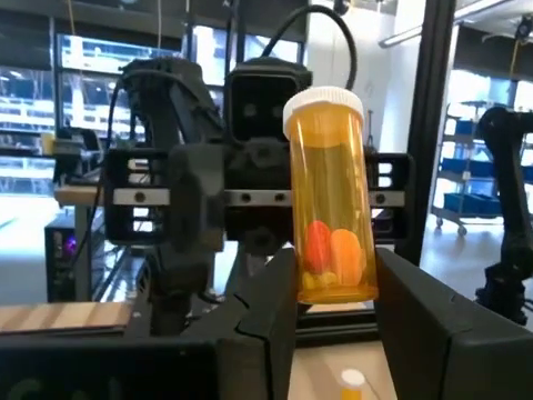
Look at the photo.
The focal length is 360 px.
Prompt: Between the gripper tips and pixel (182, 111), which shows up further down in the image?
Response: The gripper tips

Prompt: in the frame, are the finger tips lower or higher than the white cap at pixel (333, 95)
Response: Lower

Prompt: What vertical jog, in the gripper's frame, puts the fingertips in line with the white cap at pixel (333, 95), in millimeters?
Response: 49 millimetres up

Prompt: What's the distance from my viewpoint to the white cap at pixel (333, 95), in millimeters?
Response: Around 114 millimetres

